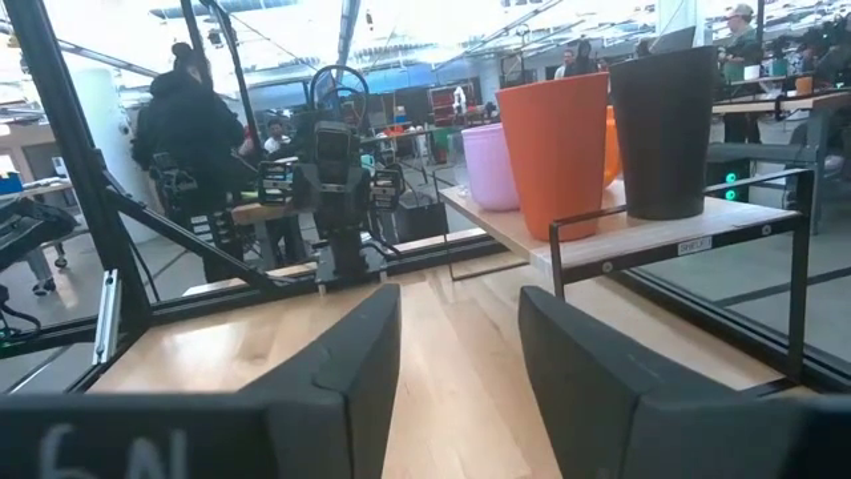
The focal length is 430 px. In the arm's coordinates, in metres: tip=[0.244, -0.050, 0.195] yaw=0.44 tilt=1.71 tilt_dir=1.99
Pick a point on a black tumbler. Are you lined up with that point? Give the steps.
Black tumbler: at (662, 84)
Spot straight below the gripper: below the image
Offset right in the image ≈ 0.174 m
Offset up in the image ≈ 0.231 m
Image right, in the arm's axes = (cos(yaw), sin(yaw)) = (cos(0.44), sin(0.44)) = (0.905, 0.426)
Image up, in the arm's axes = (-sin(yaw), cos(yaw)) = (-0.426, 0.905)
Move = offset right × image right + offset up × image up = 0.174 × (0.905, 0.426) + 0.231 × (-0.426, 0.905) = (0.059, 0.283) m
New position = tip + move = (0.244, -0.050) + (0.059, 0.283) = (0.303, 0.233) m
Length of the move = √(0.059² + 0.283²) = 0.289 m
Lined up (within 0.02 m)? 0.289 ≥ 0.02, so no
